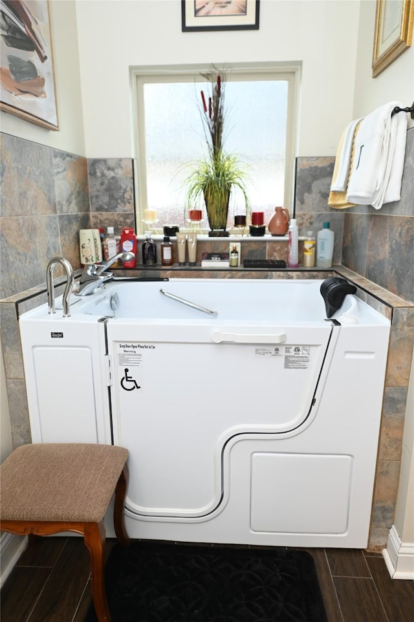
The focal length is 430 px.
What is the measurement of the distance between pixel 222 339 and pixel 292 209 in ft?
4.71

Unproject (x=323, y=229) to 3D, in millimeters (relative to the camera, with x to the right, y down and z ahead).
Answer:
(660, -465, 2471)

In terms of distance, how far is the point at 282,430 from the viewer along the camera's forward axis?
1.56 meters

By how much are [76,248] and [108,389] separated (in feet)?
3.63

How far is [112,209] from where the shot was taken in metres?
2.62

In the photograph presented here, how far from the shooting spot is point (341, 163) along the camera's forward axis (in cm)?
203

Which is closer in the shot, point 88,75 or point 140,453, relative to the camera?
point 140,453

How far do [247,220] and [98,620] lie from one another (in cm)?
214

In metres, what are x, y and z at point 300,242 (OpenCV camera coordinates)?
(0.55, -0.40, 2.55)

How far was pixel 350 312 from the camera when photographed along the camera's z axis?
163 cm

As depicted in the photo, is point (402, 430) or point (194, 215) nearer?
point (402, 430)

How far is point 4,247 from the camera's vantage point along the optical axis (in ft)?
5.40

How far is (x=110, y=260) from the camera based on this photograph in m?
2.04

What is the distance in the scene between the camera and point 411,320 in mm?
1479

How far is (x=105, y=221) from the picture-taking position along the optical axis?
8.66 feet

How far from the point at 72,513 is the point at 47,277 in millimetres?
803

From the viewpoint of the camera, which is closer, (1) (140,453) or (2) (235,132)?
(1) (140,453)

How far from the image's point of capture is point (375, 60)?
1971 millimetres

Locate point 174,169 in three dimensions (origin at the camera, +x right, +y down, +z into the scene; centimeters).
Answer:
(-20, -88, 272)

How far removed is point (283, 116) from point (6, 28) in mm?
1573

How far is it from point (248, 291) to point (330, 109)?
1.12 m
